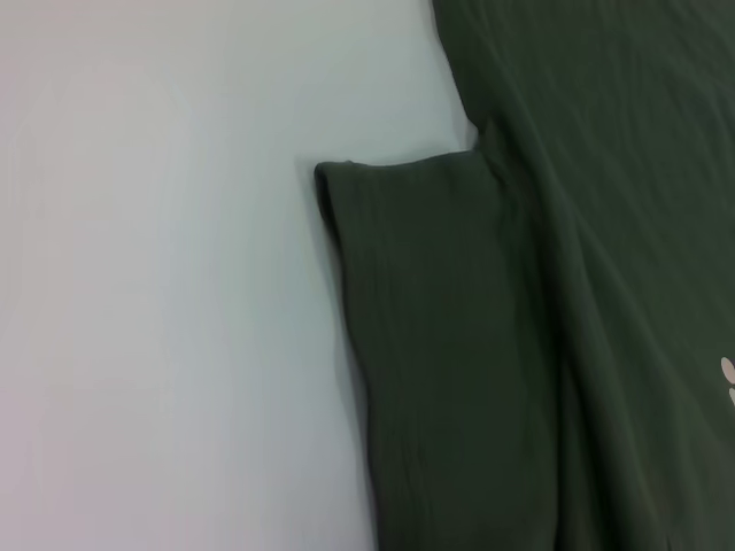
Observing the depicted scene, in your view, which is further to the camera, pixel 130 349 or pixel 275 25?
pixel 275 25

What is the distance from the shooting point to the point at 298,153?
0.231 m

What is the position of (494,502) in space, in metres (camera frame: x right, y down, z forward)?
(0.043, 0.070, 0.223)

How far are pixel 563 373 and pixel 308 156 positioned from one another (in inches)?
4.82

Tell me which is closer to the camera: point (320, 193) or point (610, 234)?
point (320, 193)

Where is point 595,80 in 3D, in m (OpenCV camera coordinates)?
(0.125, -0.105, 0.373)

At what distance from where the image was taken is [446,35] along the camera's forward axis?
305 millimetres

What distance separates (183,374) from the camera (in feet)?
0.588

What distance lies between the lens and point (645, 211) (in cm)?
34.9

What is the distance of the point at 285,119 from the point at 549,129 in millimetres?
147

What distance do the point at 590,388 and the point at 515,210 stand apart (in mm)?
75

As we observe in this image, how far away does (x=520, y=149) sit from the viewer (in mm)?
287

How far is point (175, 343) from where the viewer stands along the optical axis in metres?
0.181

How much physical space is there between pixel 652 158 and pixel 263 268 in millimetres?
260

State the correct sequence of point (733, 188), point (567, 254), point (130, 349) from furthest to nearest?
point (733, 188) → point (567, 254) → point (130, 349)

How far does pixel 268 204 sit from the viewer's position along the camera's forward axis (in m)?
0.215

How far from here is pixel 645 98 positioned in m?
0.402

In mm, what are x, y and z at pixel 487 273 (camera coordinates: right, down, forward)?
(48, -2, 261)

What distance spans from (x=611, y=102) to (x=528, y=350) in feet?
0.597

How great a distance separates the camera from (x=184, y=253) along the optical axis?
0.192 meters

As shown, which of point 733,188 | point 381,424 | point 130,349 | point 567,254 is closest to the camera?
point 130,349

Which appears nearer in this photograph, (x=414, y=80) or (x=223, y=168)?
(x=223, y=168)

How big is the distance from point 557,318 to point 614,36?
0.222 m
